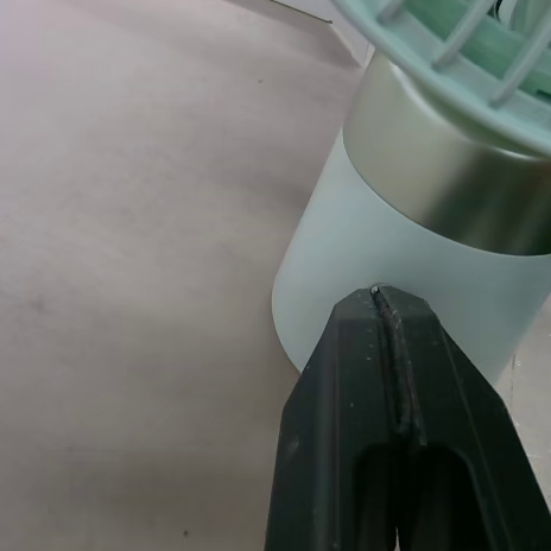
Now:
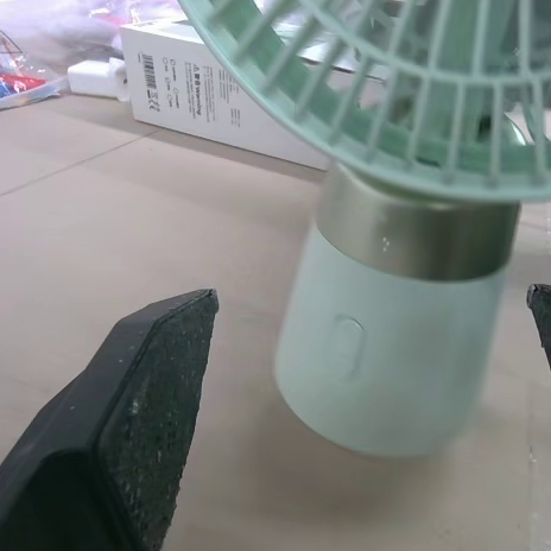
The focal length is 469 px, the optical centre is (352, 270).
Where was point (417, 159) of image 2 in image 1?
moved
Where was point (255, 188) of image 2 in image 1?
[181, 12]
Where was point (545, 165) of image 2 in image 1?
moved
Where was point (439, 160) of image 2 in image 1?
moved
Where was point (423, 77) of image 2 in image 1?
moved
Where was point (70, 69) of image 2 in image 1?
out of view
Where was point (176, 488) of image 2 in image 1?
on the gripper
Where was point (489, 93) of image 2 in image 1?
moved
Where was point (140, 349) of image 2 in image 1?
on the gripper
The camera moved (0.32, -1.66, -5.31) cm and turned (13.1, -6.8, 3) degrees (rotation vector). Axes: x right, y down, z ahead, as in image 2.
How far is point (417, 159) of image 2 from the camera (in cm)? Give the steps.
Match in image 1: it moved, so can't triangulate
Estimated depth ≈ 10.0 cm
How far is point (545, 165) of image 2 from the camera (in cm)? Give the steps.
Match in image 1: it moved, so can't triangulate
Estimated depth ≈ 9.2 cm
